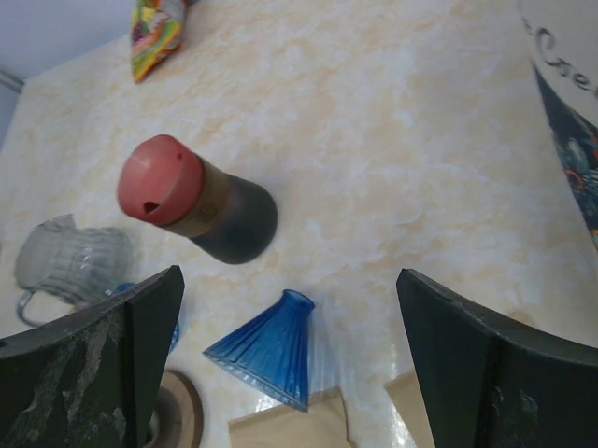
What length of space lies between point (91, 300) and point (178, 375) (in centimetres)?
14.5

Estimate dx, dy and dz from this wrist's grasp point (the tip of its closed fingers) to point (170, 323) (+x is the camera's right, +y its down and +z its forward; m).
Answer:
(-0.043, 0.015, -0.015)

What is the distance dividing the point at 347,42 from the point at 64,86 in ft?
1.936

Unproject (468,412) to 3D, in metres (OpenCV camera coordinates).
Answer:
(0.043, 0.046, 0.091)

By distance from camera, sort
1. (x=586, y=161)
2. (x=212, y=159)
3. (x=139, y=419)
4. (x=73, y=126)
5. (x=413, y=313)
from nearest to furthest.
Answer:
1. (x=139, y=419)
2. (x=413, y=313)
3. (x=586, y=161)
4. (x=212, y=159)
5. (x=73, y=126)

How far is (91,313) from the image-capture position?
9.6cm

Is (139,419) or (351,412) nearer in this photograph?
(139,419)

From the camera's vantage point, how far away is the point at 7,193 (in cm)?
67.3

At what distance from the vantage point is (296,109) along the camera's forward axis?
414 millimetres

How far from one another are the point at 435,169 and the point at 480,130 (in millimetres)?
50

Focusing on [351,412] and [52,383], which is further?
[351,412]

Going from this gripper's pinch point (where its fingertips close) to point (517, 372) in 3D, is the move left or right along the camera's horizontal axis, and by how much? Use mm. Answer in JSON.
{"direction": "right", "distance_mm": 47}

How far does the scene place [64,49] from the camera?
714mm

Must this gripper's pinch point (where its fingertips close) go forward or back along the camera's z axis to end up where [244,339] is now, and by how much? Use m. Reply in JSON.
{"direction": "forward", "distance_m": 0.135}

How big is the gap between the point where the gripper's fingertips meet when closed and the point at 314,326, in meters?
0.192

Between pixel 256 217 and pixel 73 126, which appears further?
pixel 73 126

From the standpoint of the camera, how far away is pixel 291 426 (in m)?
0.309

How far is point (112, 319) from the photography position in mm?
93

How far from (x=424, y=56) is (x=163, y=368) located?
363 mm

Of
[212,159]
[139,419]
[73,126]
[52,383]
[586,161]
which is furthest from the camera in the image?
[73,126]

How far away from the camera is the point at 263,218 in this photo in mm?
359

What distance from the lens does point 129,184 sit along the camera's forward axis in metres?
0.307

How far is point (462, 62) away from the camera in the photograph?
13.39 inches

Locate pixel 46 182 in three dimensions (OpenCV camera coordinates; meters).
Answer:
(-0.433, -0.077, 0.621)

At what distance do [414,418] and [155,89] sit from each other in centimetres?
54.7

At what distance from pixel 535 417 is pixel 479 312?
0.114 ft

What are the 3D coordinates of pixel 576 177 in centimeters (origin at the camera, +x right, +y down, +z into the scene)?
(15.8, -2.8, 20.6)
